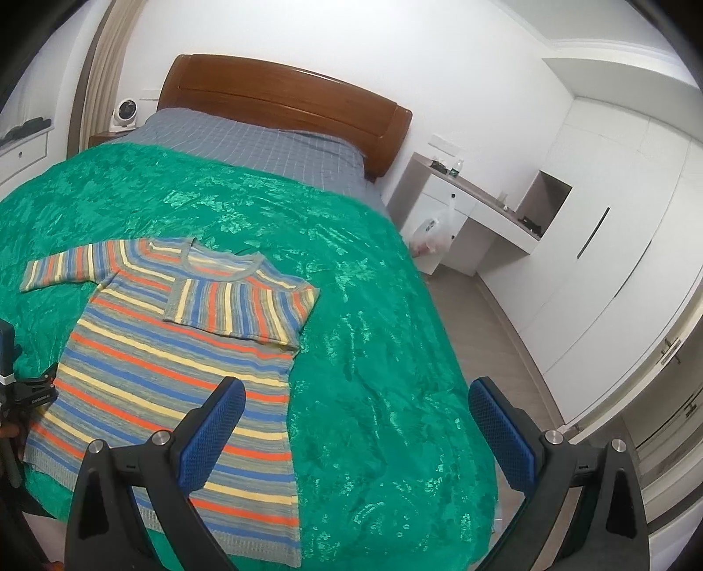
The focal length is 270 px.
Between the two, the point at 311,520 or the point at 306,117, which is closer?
the point at 311,520

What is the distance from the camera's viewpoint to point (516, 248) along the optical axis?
196.2 cm

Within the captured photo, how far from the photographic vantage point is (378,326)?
0.525 meters

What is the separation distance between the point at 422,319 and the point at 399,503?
1.359 ft

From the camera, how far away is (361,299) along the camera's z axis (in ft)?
1.862

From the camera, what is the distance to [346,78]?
1316 millimetres

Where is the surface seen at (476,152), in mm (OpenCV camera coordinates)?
(920, -1126, 1704)

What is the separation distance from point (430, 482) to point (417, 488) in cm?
2.3

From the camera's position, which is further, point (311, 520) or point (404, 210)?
point (404, 210)

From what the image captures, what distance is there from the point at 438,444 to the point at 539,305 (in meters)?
1.816

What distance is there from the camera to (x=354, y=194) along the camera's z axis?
1.170 m

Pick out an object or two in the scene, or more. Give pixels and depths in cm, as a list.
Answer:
- bed [374,352]: 47.3 cm
- striped sweater [167,374]: 28.1 cm
- gray checked sheet [246,141]: 114.1 cm

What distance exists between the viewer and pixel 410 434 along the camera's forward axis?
0.367m

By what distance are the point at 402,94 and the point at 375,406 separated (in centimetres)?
186.4

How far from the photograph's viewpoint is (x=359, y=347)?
18.42 inches

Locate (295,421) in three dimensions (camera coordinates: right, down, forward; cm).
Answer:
(-7.7, 15.6, 32.2)

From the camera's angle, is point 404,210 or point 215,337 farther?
point 404,210

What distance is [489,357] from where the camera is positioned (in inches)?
63.25
